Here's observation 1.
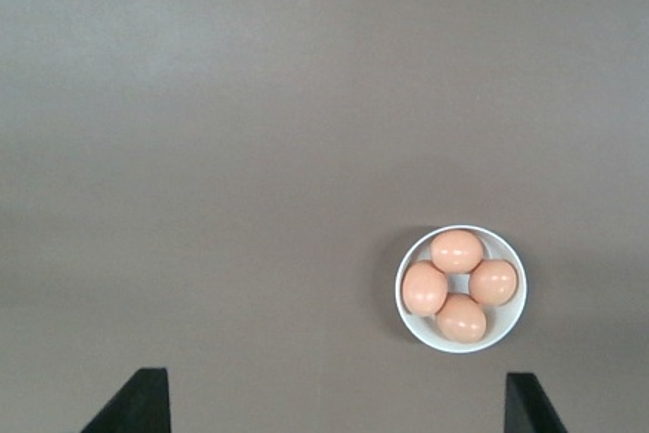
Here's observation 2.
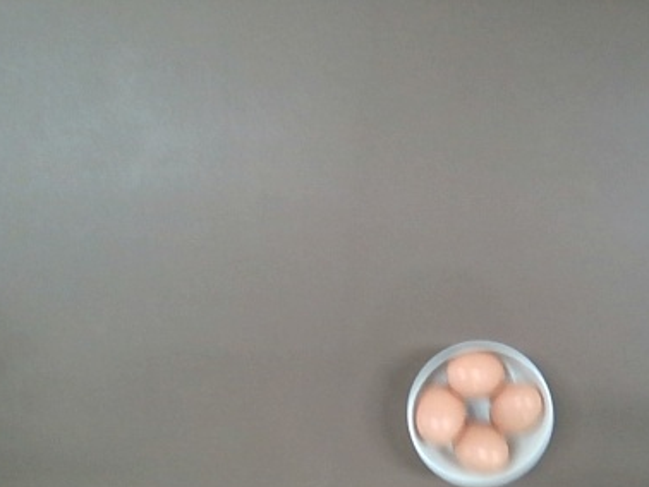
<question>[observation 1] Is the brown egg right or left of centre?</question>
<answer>Right.</answer>
